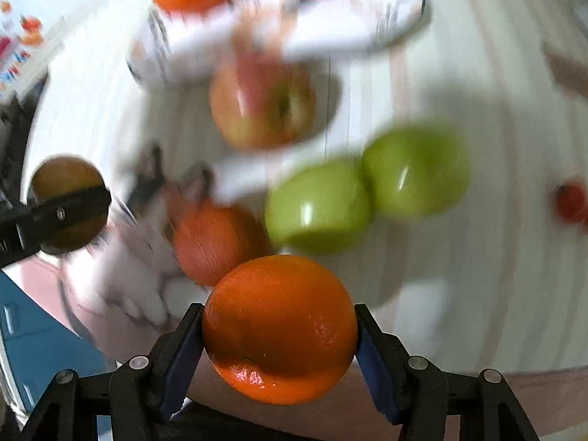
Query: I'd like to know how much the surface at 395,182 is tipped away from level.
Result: 27 deg
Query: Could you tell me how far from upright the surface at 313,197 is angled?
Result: 85 deg
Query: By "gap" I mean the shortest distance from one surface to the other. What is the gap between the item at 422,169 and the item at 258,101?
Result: 4.1cm
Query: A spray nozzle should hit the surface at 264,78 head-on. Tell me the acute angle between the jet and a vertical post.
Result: 52 deg
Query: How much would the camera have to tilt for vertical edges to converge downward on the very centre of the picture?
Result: 17 deg
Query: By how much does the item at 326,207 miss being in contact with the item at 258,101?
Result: 2.7cm
